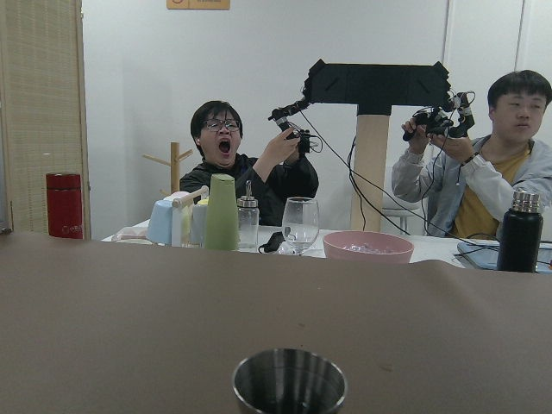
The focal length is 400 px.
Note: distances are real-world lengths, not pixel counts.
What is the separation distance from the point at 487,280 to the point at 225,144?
1.058 metres

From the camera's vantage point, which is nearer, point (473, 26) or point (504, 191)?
point (504, 191)

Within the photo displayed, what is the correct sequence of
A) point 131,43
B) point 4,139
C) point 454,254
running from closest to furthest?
point 454,254
point 4,139
point 131,43

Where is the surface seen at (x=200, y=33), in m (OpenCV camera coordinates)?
(-0.479, -1.110, 2.526)

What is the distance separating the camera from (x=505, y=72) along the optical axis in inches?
94.27

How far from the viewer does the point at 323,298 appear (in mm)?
546

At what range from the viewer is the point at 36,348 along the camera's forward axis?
0.395 metres

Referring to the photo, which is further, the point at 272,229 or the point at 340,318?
the point at 272,229

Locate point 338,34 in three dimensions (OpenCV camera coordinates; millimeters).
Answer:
(380, -1075, 2459)

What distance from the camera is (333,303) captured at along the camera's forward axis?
53.4 centimetres

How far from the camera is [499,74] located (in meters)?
2.401

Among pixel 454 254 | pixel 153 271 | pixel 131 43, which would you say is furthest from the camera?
pixel 131 43

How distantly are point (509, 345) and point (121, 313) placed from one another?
1.452 ft

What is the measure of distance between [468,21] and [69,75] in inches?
86.56

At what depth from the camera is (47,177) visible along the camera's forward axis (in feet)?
2.609

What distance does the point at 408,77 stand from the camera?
3.969 ft

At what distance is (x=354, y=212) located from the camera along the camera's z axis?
4.270 feet

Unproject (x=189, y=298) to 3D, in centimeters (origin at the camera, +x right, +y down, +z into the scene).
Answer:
(-11.5, 11.8, 52.8)

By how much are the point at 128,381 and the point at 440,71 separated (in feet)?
3.904

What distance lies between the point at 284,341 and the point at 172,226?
505mm

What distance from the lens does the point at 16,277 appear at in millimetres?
573

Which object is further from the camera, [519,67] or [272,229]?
[519,67]

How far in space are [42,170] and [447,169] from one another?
5.474 ft
